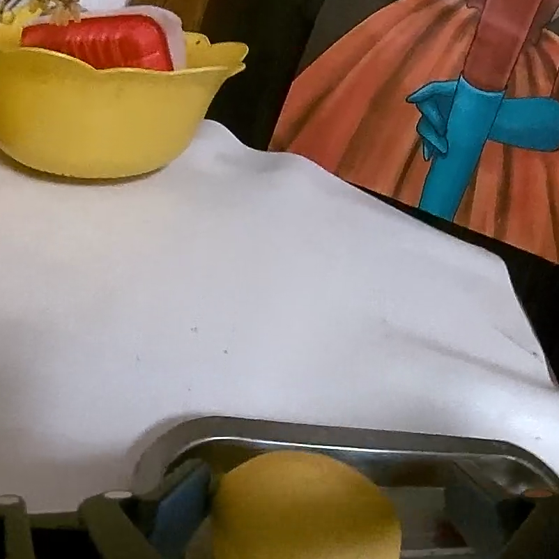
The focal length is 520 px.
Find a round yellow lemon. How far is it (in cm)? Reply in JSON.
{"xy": [307, 532], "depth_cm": 13.3}
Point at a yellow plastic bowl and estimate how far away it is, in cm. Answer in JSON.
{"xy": [66, 116], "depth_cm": 26.3}
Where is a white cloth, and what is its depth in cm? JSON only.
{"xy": [237, 280], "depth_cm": 30.7}
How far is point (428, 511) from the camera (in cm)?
22.1
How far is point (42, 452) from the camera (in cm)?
17.5
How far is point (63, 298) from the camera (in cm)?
24.0
